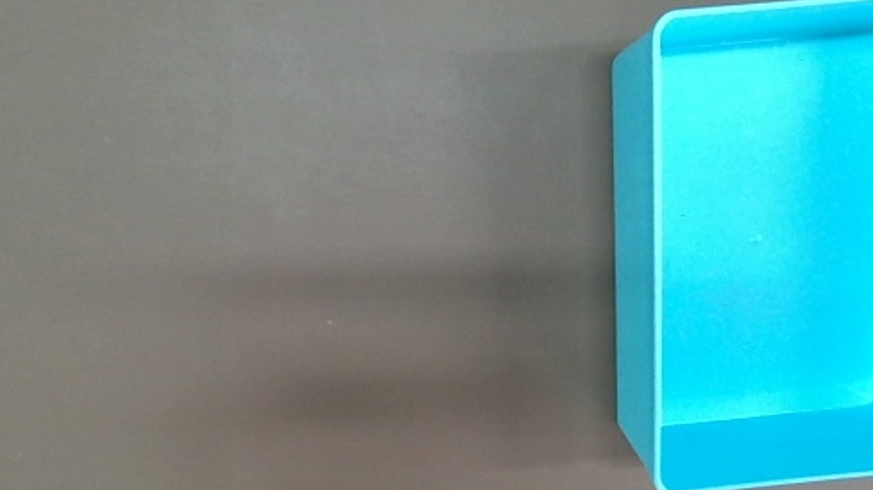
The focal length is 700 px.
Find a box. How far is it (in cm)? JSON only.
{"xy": [770, 219], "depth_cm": 54.0}
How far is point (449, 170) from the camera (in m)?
0.526
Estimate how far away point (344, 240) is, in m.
0.536
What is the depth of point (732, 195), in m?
0.534
